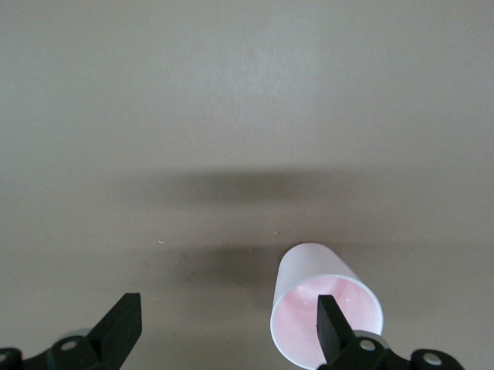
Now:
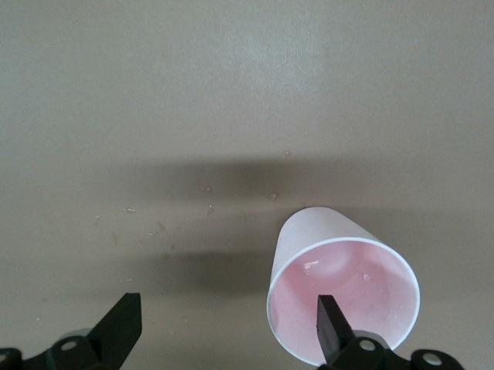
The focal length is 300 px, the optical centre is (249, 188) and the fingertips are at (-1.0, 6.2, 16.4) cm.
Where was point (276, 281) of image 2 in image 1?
[278, 303]
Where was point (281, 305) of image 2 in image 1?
[282, 323]
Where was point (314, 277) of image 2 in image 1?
[309, 302]
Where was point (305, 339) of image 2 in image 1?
[301, 349]
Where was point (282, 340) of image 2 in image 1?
[282, 349]
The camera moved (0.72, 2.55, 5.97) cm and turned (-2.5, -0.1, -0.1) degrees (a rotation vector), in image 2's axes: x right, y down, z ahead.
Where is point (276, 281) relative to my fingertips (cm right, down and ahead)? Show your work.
Same point in image 1: (278, 303)
Lens distortion: small
Without the rotation = (278, 303) rotated by (2.5, 0.1, 0.1) degrees = (278, 288)
Shift in y = 288 − 281 = 7 px, too small to triangulate
Depth ≈ 14.6 cm
Right of the camera = (x − centre x) × depth ÷ focal length = (276 − 249) × 14.6 ÷ 300 = 1.3 cm
Down from the camera = (y − centre y) × depth ÷ focal length = (281 − 188) × 14.6 ÷ 300 = 4.5 cm
From the fingertips = (right, down, depth) − fingertips = (1.3, 4.5, 14.6) − (-1.0, 6.2, 16.4) = (2.3, -1.7, -1.8) cm
Between the fingers? maybe
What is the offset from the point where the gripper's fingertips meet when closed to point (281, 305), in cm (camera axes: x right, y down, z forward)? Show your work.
Same point in image 1: (282, 323)
Lens distortion: small
Without the rotation = (282, 323) rotated by (2.5, 0.1, 0.1) degrees = (282, 308)
Shift in y = 308 − 305 = 3 px, too small to triangulate
Depth ≈ 18.6 cm
Right of the camera = (x − centre x) × depth ÷ focal length = (281 − 249) × 18.6 ÷ 300 = 2.0 cm
Down from the camera = (y − centre y) × depth ÷ focal length = (305 − 188) × 18.6 ÷ 300 = 7.3 cm
From the fingertips = (right, down, depth) − fingertips = (2.0, 7.3, 18.6) − (-1.0, 6.2, 16.4) = (3.0, 1.1, 2.2) cm
Between the fingers? no
